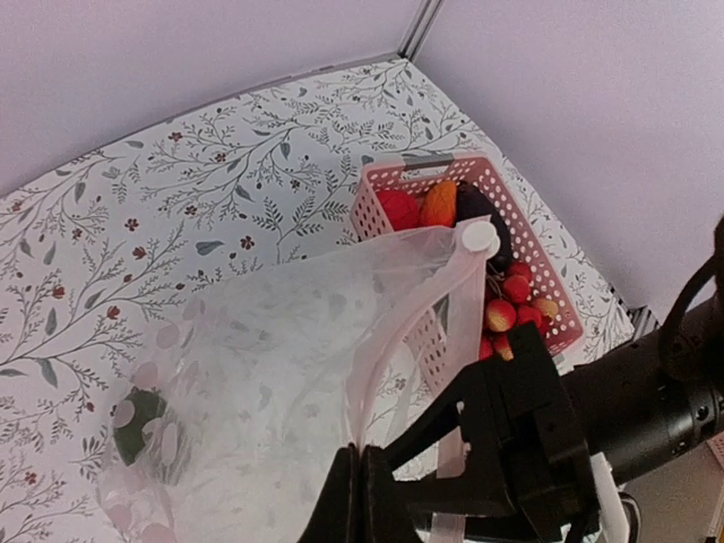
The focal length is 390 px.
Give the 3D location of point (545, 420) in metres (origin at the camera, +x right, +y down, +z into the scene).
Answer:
(0.060, 0.049, 0.107)

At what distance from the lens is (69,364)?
310 millimetres

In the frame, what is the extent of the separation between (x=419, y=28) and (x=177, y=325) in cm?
71.1

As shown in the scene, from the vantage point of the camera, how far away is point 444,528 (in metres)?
0.15

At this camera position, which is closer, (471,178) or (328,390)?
(328,390)

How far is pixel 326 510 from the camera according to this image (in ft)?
0.21

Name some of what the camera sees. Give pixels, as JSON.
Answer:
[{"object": "pink basket", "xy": [416, 171]}, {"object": "white slider", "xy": [479, 235]}, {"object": "pink-tinted zipper", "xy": [390, 328]}]

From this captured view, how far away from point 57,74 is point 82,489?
0.44 m

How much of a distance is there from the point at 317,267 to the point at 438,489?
30.2 cm

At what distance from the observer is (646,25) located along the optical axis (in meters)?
0.39

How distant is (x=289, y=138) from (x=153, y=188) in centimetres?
20.1

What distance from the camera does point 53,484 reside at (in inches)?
9.97

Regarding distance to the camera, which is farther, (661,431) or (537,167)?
(537,167)

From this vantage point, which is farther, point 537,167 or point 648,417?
point 537,167

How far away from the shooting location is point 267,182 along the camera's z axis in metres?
0.48

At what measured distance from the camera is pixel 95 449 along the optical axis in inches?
11.26

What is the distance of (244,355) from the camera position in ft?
1.23

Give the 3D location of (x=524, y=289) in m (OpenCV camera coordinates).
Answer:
(0.203, 0.027, 0.441)
